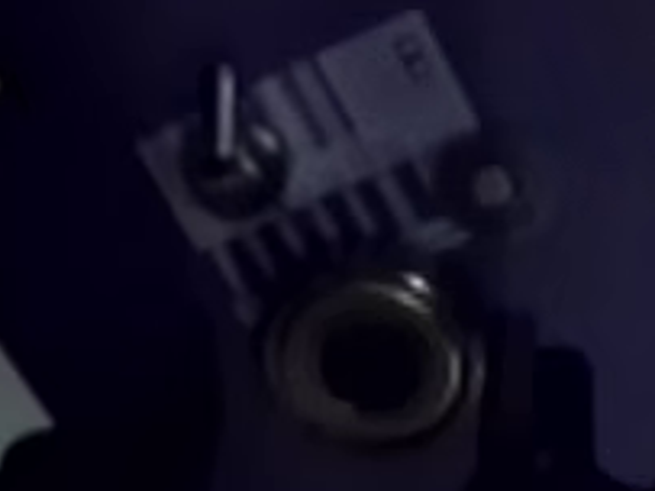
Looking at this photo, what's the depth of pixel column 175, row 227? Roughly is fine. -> From where the picture was taken, pixel column 175, row 227 is about 0.20 m away.
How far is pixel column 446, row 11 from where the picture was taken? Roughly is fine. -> The camera sees pixel column 446, row 11 at a depth of 0.17 m.
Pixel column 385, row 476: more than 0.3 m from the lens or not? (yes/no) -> No.
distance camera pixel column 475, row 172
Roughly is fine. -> The camera is separated from pixel column 475, row 172 by 0.18 m.
